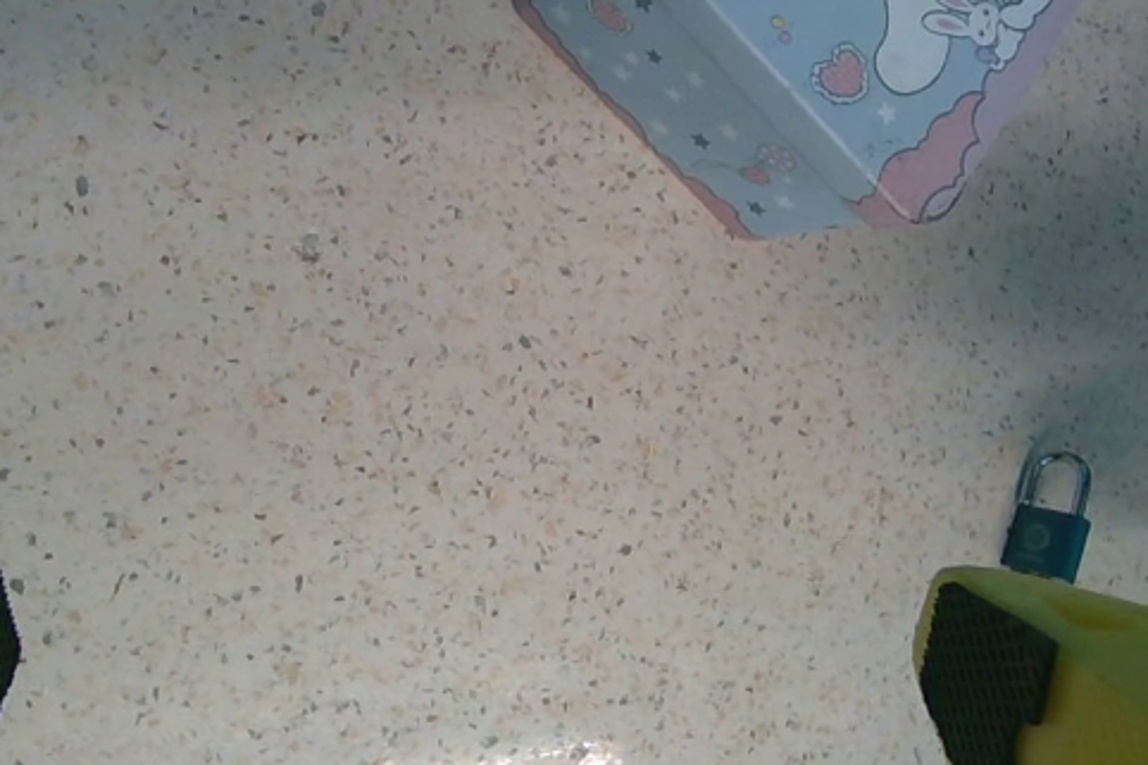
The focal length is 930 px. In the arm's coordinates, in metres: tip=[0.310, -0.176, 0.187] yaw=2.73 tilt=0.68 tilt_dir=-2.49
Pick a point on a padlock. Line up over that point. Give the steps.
Padlock: at (1046, 539)
Where the gripper would land: (230, 455)
Gap right in the picture ≈ 0.293 m
Gap up in the picture ≈ -0.039 m
Picture right, in the arm's axes = (cos(yaw), sin(yaw)) = (cos(2.73), sin(2.73)) = (-0.916, 0.400)
Picture up, in the arm's axes = (-sin(yaw), cos(yaw)) = (-0.400, -0.916)
Move = gap right × picture right + gap up × picture up = 0.293 × (-0.916, 0.400) + (-0.039) × (-0.400, -0.916) = (-0.253, 0.153) m
Goal = tip + move = (0.310, -0.176) + (-0.253, 0.153) = (0.057, -0.023) m
Distance to move = √((-0.253)² + 0.153²) = 0.296 m
Lined up before moving (within 0.02 m)? 0.296 ≥ 0.02, so no
